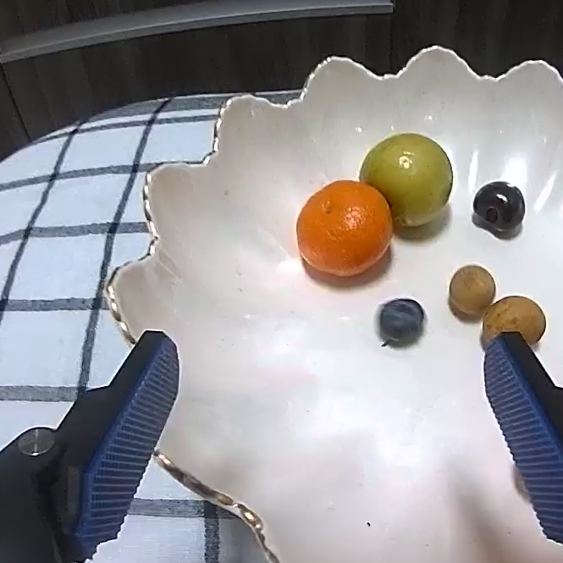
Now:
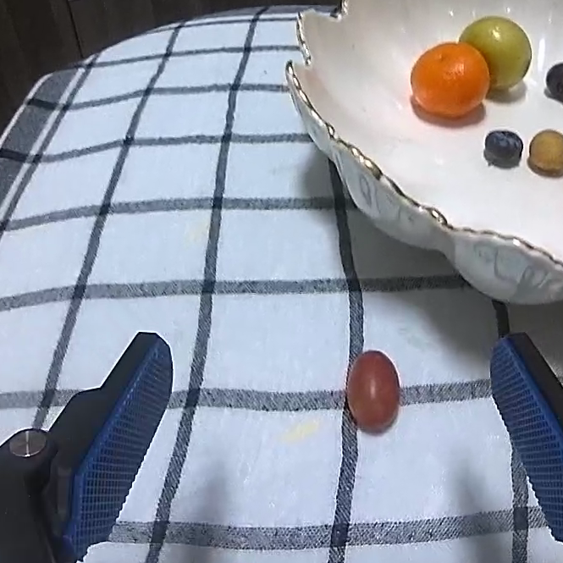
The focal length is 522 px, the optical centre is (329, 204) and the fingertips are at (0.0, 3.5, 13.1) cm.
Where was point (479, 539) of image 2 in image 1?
out of view
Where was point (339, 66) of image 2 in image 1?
[208, 221]
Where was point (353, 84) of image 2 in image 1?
[227, 239]
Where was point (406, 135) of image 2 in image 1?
[290, 305]
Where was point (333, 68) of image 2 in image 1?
[197, 227]
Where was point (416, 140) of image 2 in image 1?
[301, 313]
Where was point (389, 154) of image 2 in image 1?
[263, 338]
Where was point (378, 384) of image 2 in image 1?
out of view
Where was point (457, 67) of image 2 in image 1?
[347, 221]
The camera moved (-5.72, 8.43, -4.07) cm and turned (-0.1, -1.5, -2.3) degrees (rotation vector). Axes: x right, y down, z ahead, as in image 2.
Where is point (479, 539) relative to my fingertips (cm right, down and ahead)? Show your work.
Match in image 1: out of view, so can't triangulate
Depth by eye ~ 14.2 cm
Right of the camera ~ 5.0 cm
Down from the camera ~ 11.1 cm
Offset = (right, down, depth) - fingertips = (5.0, 11.1, 14.2) - (0.0, 3.5, 13.1) = (5.0, 7.6, 1.1) cm
Between the fingers? no
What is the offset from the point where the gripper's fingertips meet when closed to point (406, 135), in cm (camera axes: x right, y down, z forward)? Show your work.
Match in image 1: (290, 305)
Lens distortion: small
Corrected for the turn = (290, 305) rotated by (0.1, 1.5, 2.3) degrees = (300, 303)
Parallax in y = 303 - 135 = 168 px
Pixels from centre = 303 - 204 = 99 px
Depth = (focal length * move down - pixels from centre * move ahead) / parallax = (522 * 8.43 - 99 * (-4.07)) / 168 = (4400.46 - (-402.93)) / 168 = 4803.39 / 168 = 28.6 cm
Right of the camera = (x - centre x) * depth / focal length = (406 - 329) * 28.6 / 522 = 4.2 cm
Down from the camera = (y - centre y) * depth / focal length = (135 - 204) * 28.6 / 522 = -3.8 cm
Offset = (right, down, depth) - fingertips = (4.2, -3.8, 28.6) - (0.0, 3.5, 13.1) = (4.2, -7.3, 15.5) cm
Between the fingers? no
